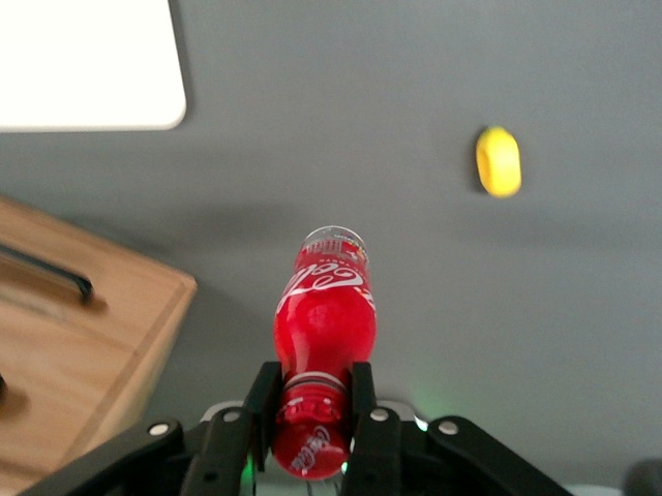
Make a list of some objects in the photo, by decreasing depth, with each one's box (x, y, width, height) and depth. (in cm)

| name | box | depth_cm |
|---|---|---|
| yellow oval object | [476, 127, 45, 70] | 46.3 |
| white rectangular board | [0, 0, 186, 132] | 45.3 |
| wooden drawer cabinet | [0, 198, 195, 298] | 39.1 |

